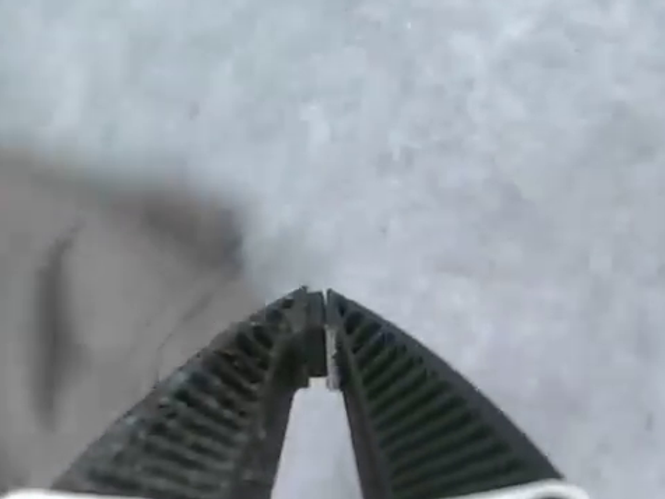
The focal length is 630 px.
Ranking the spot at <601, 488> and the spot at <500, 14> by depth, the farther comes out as the spot at <601, 488>.
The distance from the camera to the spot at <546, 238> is 8.1in.
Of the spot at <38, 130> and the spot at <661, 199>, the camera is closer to the spot at <38, 130>.
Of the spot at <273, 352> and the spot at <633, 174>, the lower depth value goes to the spot at <273, 352>.
